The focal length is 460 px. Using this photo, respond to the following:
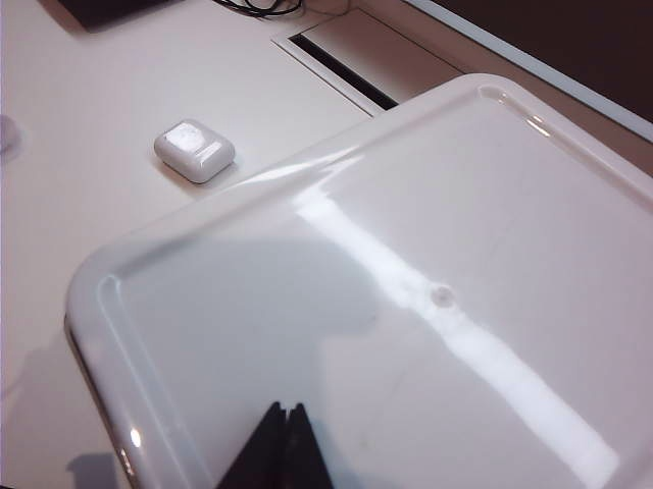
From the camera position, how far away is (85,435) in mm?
253

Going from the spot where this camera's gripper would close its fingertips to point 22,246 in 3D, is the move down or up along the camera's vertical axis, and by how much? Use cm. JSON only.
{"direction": "up", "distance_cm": 3.5}

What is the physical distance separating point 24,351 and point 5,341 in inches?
0.62

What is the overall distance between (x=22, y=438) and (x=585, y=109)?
466 mm

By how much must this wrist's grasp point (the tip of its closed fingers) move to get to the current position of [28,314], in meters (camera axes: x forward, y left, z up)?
(0.197, 0.182, -0.008)

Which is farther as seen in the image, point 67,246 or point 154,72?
point 154,72

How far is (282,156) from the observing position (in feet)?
1.218

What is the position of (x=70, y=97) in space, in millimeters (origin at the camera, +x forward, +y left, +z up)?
(408, 229, 128)

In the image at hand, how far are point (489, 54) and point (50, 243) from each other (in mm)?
407

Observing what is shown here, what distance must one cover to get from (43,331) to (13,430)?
0.058 m

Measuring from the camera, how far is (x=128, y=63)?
43.6cm

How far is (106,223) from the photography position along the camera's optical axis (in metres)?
0.332

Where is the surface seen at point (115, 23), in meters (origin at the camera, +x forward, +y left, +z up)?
(0.472, 0.219, 0.222)

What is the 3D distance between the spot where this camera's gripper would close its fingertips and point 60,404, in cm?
22.6

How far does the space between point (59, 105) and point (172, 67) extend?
0.103 metres

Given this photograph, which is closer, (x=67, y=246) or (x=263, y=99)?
(x=67, y=246)

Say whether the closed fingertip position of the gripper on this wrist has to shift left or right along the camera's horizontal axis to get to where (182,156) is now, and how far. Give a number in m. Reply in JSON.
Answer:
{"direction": "left", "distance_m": 0.103}

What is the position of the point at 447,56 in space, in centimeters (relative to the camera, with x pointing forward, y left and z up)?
(44.5, -11.0, 17.8)

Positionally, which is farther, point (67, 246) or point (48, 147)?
point (48, 147)

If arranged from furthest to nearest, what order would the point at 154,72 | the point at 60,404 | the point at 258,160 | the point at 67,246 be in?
1. the point at 154,72
2. the point at 258,160
3. the point at 67,246
4. the point at 60,404

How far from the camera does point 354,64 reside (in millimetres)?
438

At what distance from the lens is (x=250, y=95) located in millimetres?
412

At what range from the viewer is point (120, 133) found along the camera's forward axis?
383mm

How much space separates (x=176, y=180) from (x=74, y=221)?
7.5 cm

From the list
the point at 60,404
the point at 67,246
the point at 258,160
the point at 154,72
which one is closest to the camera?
the point at 60,404

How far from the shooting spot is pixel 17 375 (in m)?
0.271

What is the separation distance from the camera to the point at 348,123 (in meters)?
0.393
